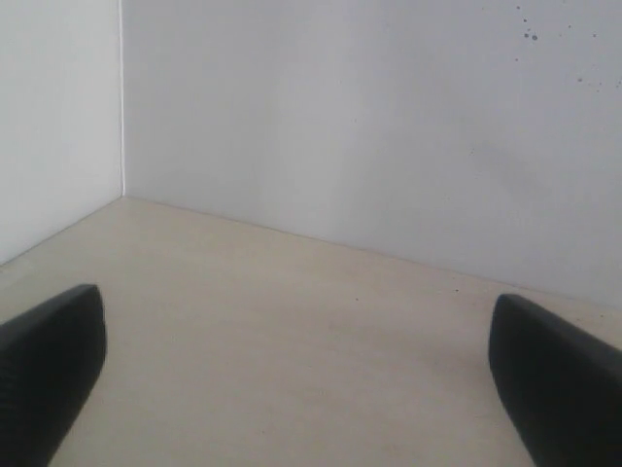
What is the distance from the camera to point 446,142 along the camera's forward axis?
25.10 inches

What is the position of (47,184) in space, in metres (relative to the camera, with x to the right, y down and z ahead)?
(-0.342, -0.036, 0.632)

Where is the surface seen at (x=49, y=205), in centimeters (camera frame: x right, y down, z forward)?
(-34.6, -0.8, 64.3)

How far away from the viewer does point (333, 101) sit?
65.5 cm

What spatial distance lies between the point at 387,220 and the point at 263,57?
0.947 ft

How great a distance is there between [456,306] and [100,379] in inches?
16.53

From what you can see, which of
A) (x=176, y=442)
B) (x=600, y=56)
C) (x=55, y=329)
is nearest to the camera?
(x=55, y=329)

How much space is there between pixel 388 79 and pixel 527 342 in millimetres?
561

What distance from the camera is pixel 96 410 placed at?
1.327ft

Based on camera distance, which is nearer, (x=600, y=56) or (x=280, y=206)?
(x=600, y=56)

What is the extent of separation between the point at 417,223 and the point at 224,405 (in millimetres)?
387

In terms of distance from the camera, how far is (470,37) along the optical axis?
0.582m

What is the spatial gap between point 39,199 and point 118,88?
0.207m

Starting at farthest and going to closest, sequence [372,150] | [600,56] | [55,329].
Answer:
[372,150], [600,56], [55,329]

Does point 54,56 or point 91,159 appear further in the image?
point 91,159

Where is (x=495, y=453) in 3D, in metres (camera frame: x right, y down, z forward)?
(0.158, 0.205, 0.410)

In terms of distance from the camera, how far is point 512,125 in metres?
0.608

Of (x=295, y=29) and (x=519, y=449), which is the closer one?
(x=519, y=449)

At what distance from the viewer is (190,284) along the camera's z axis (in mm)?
594

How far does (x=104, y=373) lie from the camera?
0.444 m

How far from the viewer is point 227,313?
0.547 meters

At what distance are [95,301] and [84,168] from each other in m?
0.646

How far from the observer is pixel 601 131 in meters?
0.585
